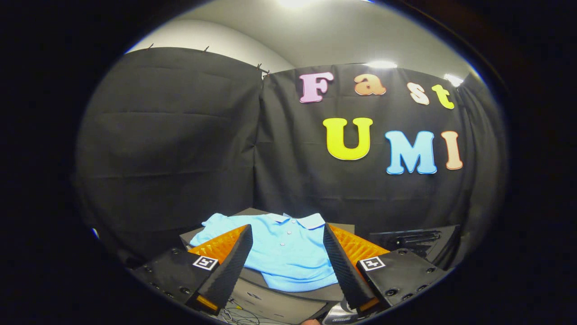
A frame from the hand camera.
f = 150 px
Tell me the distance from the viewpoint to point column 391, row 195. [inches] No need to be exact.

Its depth is about 30 inches.

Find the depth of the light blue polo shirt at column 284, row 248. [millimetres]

It's 253 millimetres away.

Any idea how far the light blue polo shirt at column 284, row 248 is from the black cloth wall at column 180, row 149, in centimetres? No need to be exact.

Just about 70 centimetres.

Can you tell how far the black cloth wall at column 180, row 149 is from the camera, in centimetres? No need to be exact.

I'd estimate 58 centimetres.

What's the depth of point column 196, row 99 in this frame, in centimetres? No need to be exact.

Somewhere near 60 centimetres.

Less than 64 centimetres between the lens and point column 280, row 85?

no

